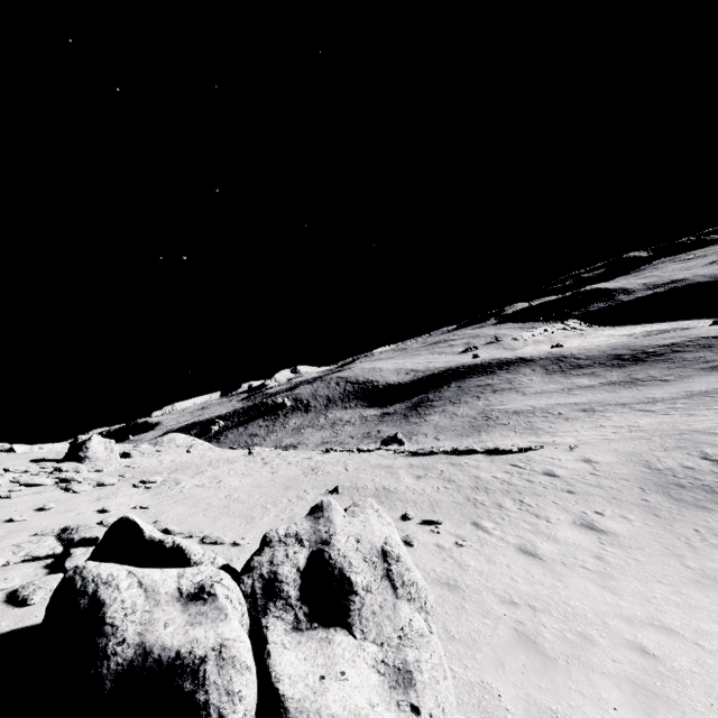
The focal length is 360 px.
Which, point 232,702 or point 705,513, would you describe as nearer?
point 232,702

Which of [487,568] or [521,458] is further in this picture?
[521,458]

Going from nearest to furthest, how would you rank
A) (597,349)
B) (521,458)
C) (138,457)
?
(521,458), (138,457), (597,349)

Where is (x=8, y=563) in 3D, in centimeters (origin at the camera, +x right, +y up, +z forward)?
(-926, -541, 948)

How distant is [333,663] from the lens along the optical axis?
5359 mm

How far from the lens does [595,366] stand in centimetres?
6688

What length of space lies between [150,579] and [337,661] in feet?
9.91

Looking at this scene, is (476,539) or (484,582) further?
(476,539)

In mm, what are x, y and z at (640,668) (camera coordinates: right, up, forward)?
(4981, -5478, 6363)

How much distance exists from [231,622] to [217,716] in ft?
3.30

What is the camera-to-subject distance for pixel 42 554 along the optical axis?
32.6 feet

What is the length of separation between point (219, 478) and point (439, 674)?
62.5 feet

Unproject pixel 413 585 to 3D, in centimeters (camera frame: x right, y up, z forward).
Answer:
(104, -432, 686)

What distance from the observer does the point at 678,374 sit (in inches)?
1972

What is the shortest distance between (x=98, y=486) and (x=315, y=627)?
61.0 feet

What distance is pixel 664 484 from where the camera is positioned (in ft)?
49.8

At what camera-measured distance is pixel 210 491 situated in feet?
60.2

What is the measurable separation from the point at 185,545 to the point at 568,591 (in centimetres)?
885

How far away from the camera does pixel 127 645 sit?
4.63m

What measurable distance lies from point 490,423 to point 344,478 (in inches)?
1184

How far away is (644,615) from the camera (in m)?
7.85

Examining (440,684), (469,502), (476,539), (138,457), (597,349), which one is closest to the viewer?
(440,684)

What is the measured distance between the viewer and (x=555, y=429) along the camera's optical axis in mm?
36031
